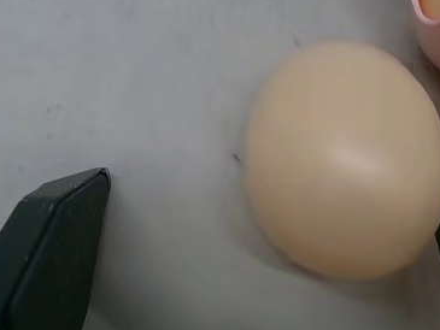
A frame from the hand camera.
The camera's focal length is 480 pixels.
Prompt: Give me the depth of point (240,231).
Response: 10.0 cm

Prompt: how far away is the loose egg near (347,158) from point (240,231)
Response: 3.2 cm

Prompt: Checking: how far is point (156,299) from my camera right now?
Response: 9.3 cm

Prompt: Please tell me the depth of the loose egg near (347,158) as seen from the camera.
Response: 7.8 cm

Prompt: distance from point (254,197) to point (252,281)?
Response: 1.9 cm

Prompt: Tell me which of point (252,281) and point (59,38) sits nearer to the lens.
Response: point (252,281)

